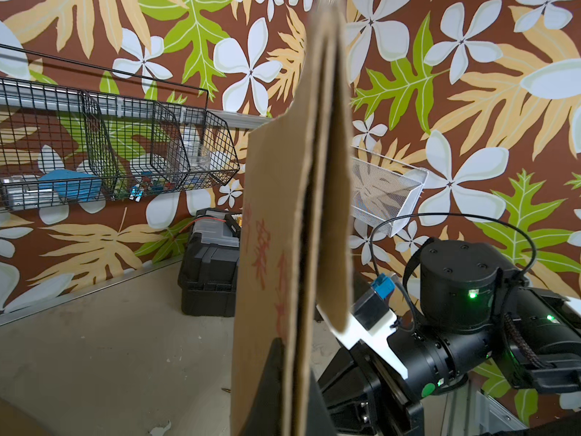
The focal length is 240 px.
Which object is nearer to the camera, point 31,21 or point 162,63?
point 31,21

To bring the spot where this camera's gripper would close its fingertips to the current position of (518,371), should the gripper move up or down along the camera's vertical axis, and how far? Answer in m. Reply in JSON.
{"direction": "down", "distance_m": 0.078}

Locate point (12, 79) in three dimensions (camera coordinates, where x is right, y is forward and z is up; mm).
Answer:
(-372, 321, 173)

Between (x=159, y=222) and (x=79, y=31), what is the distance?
1.294ft

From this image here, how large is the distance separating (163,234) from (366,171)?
60.4 cm

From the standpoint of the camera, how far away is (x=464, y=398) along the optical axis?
1.997 feet

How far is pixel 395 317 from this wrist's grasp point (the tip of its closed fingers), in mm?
138

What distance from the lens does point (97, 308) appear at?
52.2cm

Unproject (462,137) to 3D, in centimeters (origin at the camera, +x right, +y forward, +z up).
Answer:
(39.6, 56.0, 17.3)

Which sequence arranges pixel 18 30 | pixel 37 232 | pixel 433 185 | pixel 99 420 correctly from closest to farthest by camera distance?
1. pixel 18 30
2. pixel 99 420
3. pixel 37 232
4. pixel 433 185

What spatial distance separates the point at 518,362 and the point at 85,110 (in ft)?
2.08

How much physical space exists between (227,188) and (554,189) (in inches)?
30.78

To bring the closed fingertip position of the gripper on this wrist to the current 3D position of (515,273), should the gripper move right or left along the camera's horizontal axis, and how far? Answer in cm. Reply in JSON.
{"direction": "right", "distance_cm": 18.8}

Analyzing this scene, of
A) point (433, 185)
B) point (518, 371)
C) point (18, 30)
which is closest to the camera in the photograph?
point (518, 371)

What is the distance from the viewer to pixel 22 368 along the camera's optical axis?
404mm

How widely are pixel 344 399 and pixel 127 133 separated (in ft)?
1.82

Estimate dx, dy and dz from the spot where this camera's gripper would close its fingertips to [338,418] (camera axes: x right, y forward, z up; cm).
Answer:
(4.5, 13.8, -12.9)

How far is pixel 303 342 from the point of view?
70 millimetres

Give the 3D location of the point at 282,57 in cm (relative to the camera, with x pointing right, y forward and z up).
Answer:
(-2.3, 68.9, 42.8)

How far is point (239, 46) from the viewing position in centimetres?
57.4

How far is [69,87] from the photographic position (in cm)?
38.9

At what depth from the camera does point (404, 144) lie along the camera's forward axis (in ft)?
2.11

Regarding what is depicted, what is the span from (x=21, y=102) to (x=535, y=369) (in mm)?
662

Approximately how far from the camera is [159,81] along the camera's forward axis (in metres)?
0.48

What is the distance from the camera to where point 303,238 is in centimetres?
7.4

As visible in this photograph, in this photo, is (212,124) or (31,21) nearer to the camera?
(31,21)

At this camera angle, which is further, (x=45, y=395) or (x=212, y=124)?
(x=212, y=124)
